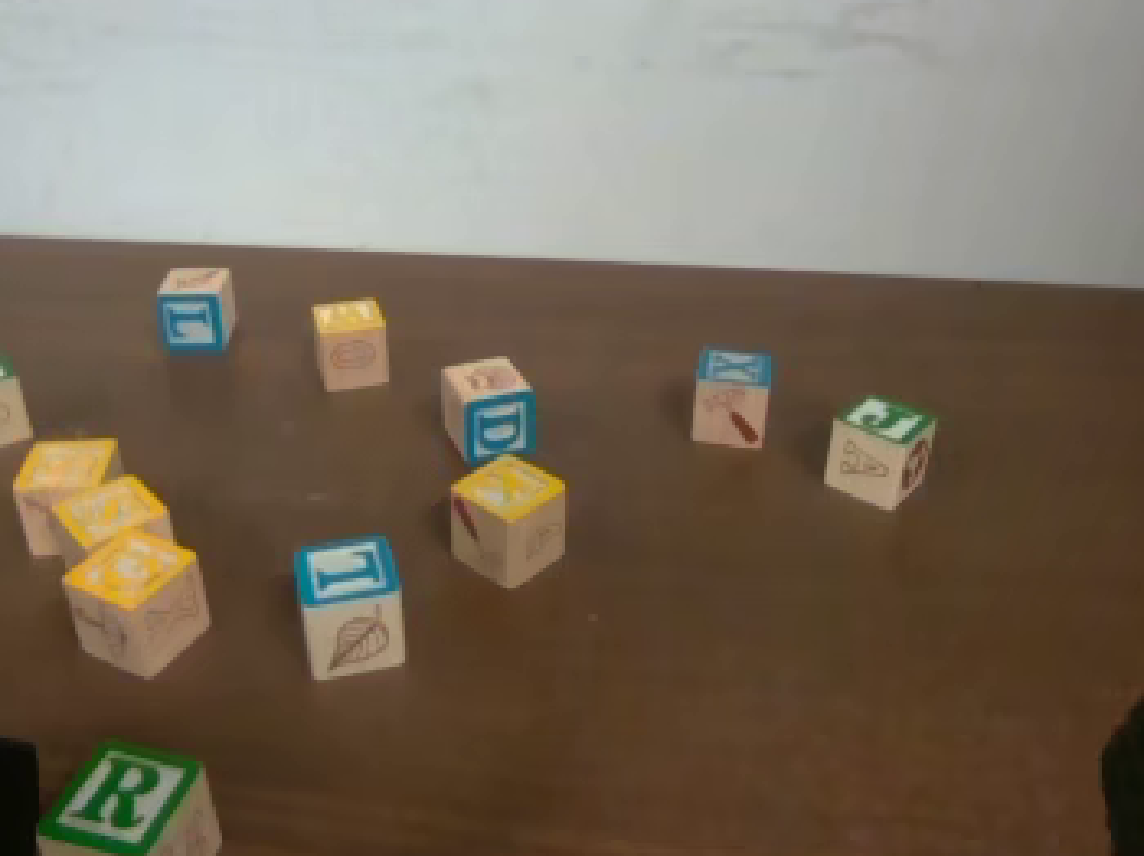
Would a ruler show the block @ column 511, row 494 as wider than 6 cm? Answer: No
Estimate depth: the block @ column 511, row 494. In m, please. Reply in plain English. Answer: Measured from the camera, the block @ column 511, row 494 is 0.369 m away.
